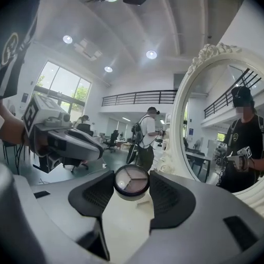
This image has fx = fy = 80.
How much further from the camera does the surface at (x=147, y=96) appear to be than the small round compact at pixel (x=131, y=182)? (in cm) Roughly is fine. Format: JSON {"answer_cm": 402}
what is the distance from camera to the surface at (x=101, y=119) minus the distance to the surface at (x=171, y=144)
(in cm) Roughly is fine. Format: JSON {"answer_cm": 552}
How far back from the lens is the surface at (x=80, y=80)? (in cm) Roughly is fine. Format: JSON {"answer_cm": 410}
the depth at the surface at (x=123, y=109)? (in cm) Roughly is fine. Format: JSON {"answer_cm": 474}
